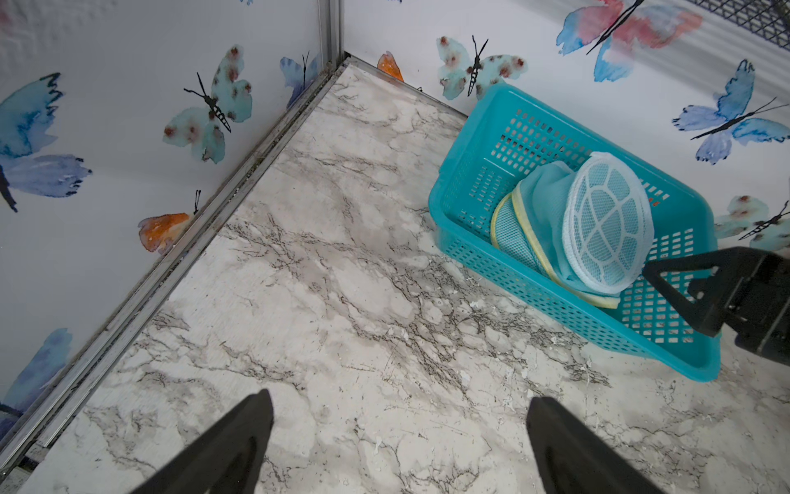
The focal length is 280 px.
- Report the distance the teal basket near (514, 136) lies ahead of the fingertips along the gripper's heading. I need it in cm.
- Only counting the approach direction, the teal basket is forward of the fingertip plane by 40.1 cm.
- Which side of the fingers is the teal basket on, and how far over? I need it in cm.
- Relative to the jaws, the side-to-side position of the teal basket is 18.2 cm right.
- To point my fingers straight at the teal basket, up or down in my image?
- In the wrist camera frame, the gripper points at the teal basket by going up.
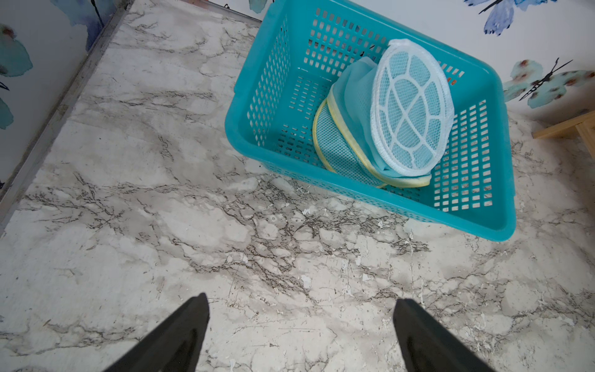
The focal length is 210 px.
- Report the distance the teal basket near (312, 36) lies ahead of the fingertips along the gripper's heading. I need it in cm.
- Only counting the approach direction, the teal basket is forward of the fingertip plane by 33.2 cm.
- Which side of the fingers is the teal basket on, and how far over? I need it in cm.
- Relative to the jaws, the side-to-side position of the teal basket is 2.0 cm right.
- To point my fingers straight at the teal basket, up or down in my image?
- In the wrist camera frame, the gripper points at the teal basket by going up.
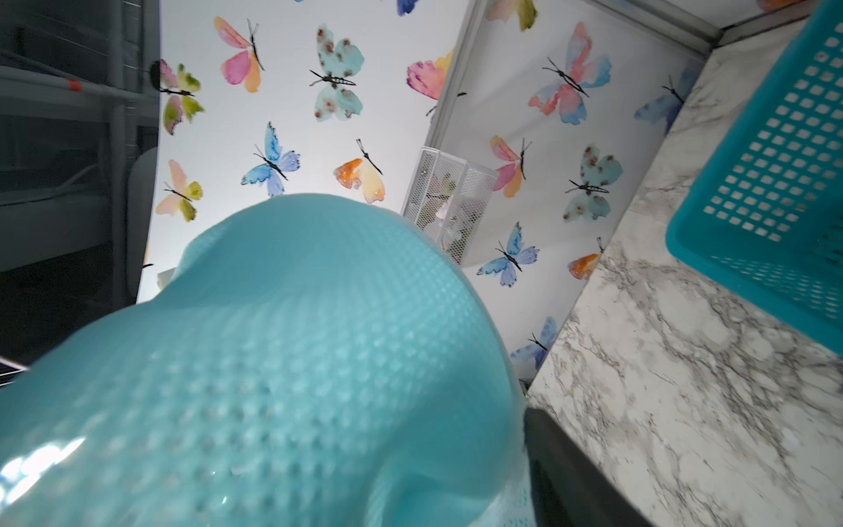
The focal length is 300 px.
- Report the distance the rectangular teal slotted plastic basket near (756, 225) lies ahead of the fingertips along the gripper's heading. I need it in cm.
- Only counting the approach direction, the rectangular teal slotted plastic basket is forward of the fingertip plane by 22.8 cm.
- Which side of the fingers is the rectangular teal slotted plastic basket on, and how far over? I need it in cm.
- Relative to the jaws, the side-to-side position of the rectangular teal slotted plastic basket is 34.3 cm right.
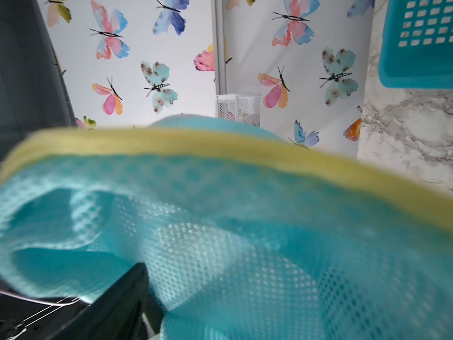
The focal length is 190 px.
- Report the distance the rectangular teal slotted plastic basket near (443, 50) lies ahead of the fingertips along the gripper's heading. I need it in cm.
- Only counting the approach direction, the rectangular teal slotted plastic basket is forward of the fingertip plane by 22.9 cm.
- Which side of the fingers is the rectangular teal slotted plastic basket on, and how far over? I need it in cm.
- Relative to the jaws, the side-to-side position of the rectangular teal slotted plastic basket is 27.7 cm right.
